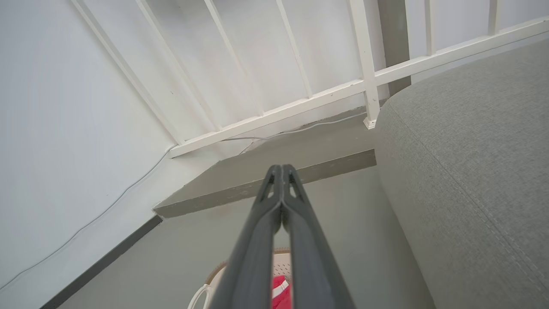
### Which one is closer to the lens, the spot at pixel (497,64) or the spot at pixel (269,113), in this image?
spot at pixel (497,64)

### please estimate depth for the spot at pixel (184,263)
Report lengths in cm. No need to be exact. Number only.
70

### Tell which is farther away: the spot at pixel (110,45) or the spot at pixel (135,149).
spot at pixel (135,149)

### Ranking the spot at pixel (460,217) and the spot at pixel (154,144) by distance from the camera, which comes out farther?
spot at pixel (154,144)

